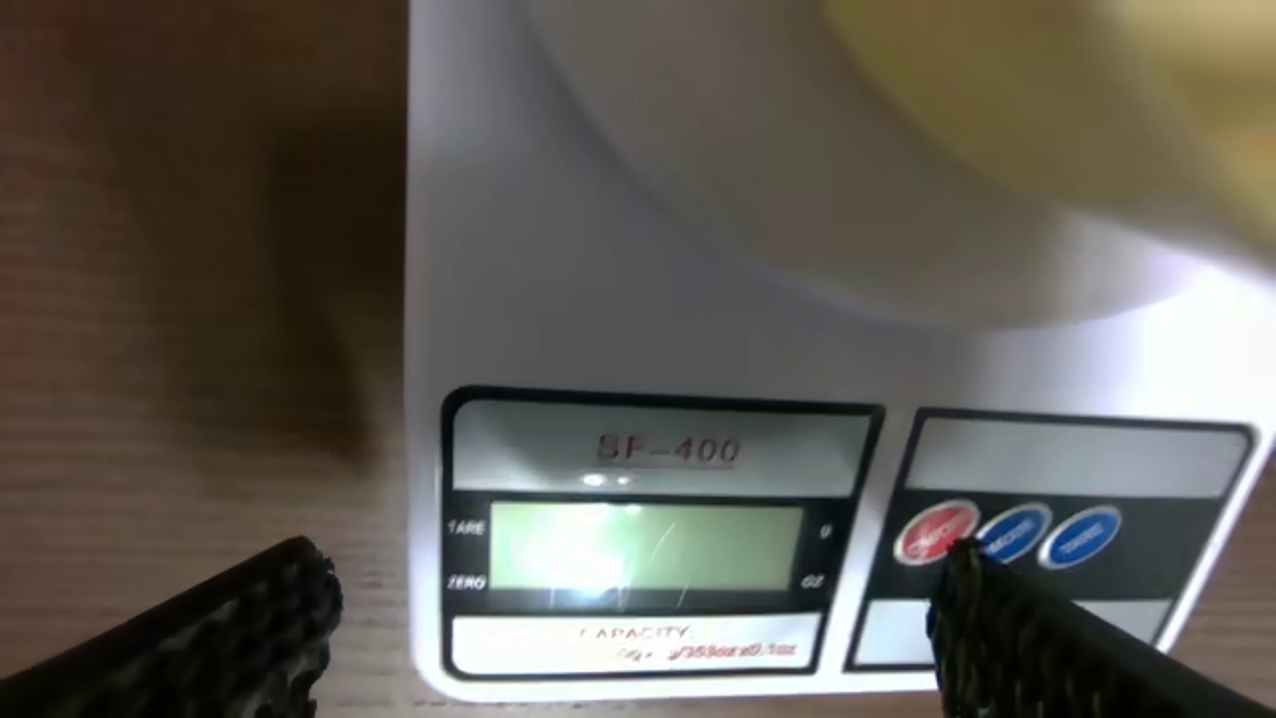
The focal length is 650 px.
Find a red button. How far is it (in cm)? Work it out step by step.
Position in the image: (936, 535)
Edges: (900, 561), (969, 501)
Span in pixels = √((969 - 900)² + (561 - 501)²) = 91 px
True span ≈ 1.6 cm
Distance from the camera = focal length × true span / span in pixels = 650 × 1.6 / 91 = 11.4 cm
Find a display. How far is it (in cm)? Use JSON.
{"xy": [635, 545], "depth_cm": 10.6}
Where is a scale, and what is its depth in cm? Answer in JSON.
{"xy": [658, 340], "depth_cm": 9.4}
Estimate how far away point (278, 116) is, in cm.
10.0
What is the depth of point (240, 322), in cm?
10.6
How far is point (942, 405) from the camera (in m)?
0.104
